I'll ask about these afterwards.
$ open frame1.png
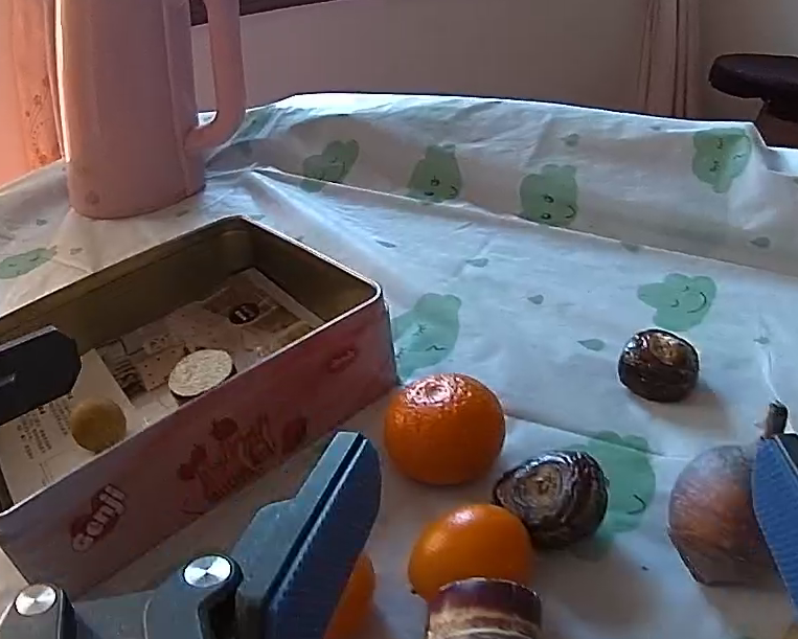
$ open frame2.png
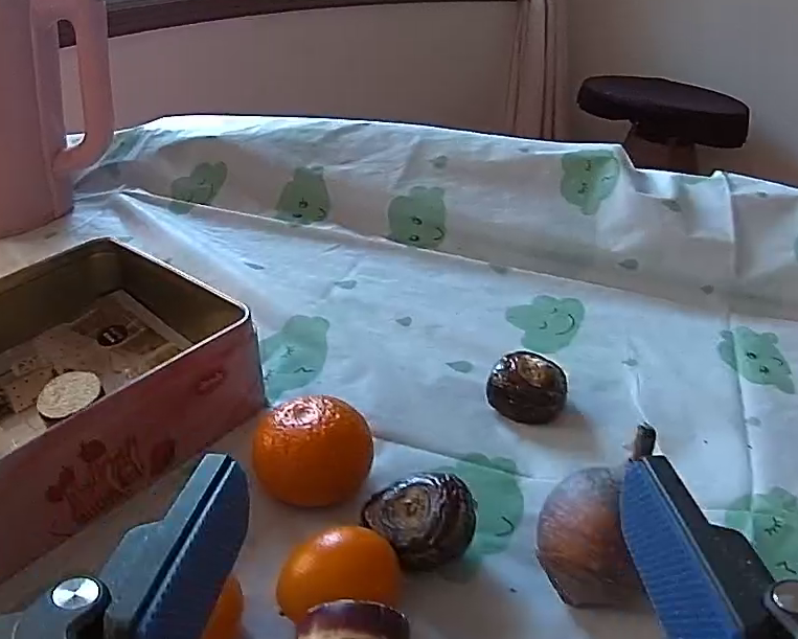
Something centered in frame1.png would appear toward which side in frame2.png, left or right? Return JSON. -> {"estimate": "left"}
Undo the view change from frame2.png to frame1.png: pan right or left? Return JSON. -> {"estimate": "right"}
